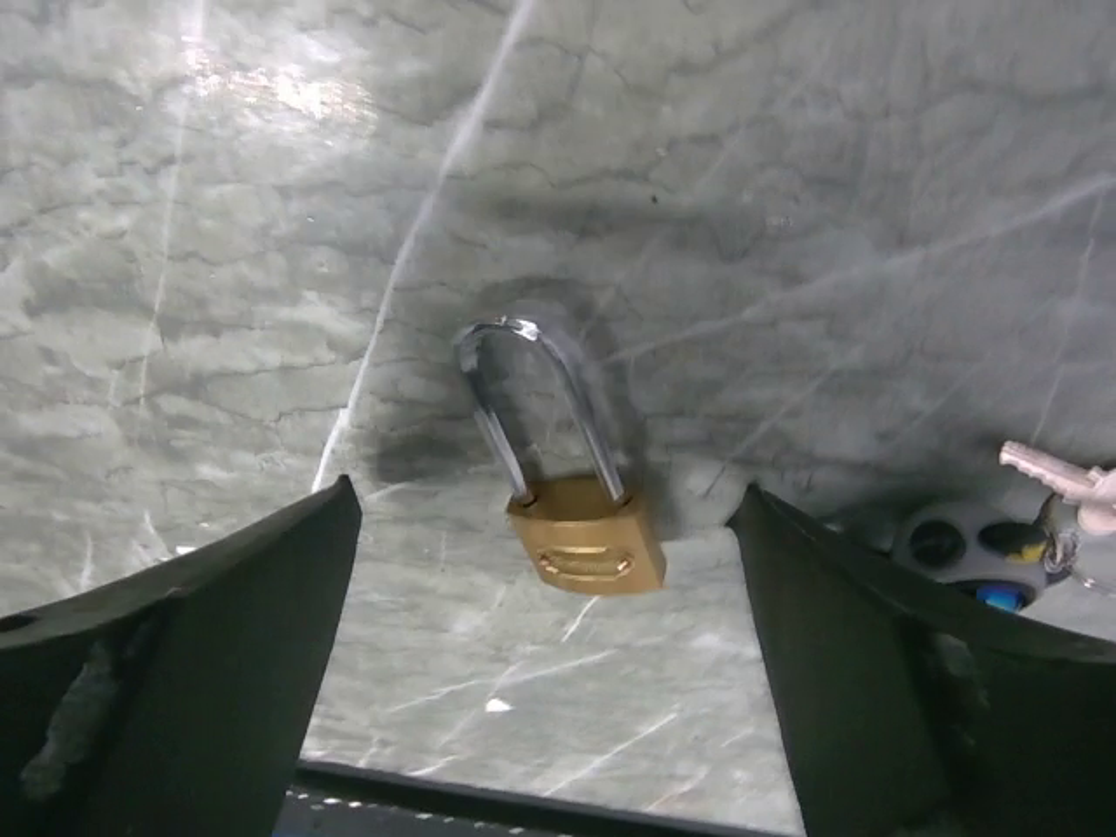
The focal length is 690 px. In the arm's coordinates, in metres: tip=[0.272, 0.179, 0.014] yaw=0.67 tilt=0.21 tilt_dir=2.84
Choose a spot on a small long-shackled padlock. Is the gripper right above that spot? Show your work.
Small long-shackled padlock: pixel (583, 527)
Where the gripper would land: (546, 499)
Gap right in the image ~ 0.009 m
Gap up in the image ~ 0.000 m
Image right, in the arm's axes = (cos(yaw), sin(yaw)) = (cos(0.67), sin(0.67)) = (0.784, 0.621)
Image up, in the arm's axes = (-sin(yaw), cos(yaw)) = (-0.621, 0.784)
Move = gap right * image right + gap up * image up = 0.009 * (0.784, 0.621) + 0.000 * (-0.621, 0.784) = (0.007, 0.006) m
Goal = tip + move = (0.272, 0.179) + (0.007, 0.006) = (0.279, 0.185) m
Length of the move = sqrt(0.007**2 + 0.006**2) = 0.009 m
Lined up (within 0.02 m)? 0.009 < 0.02, so yes
